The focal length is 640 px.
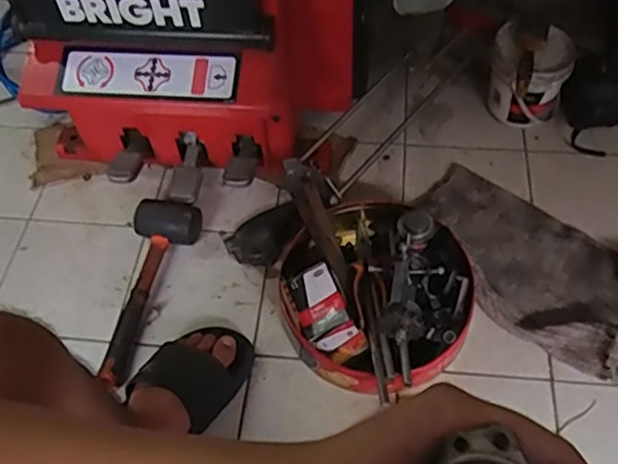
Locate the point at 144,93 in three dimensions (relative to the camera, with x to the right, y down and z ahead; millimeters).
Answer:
(-213, -179, 824)

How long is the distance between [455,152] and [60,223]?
0.649 m

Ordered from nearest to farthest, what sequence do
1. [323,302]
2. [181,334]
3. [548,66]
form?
[323,302] → [181,334] → [548,66]

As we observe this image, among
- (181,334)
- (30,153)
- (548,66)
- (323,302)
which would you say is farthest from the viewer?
(30,153)

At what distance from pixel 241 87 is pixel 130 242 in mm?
306

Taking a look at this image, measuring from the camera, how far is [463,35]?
1.049m

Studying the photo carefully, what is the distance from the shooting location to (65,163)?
1065mm

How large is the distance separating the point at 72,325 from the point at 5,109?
1.561 feet

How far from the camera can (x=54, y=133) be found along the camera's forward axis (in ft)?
3.576

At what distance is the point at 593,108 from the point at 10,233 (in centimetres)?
94.7

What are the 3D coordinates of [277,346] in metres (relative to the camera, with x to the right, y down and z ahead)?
(-0.044, 0.160, 0.897)

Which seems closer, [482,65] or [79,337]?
[79,337]

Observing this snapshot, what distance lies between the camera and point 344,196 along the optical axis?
0.958 metres

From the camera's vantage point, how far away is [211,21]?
796 mm

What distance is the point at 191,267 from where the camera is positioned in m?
0.949

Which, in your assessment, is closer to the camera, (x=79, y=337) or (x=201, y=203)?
(x=79, y=337)

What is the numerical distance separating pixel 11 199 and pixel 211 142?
0.344 meters

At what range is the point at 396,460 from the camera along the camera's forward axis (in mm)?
227

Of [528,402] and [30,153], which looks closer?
[528,402]

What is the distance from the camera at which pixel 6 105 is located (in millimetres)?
1155

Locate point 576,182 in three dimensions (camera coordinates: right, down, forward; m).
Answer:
(0.426, -0.079, 1.020)

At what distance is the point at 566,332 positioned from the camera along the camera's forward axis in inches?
33.04

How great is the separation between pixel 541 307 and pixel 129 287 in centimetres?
58.6
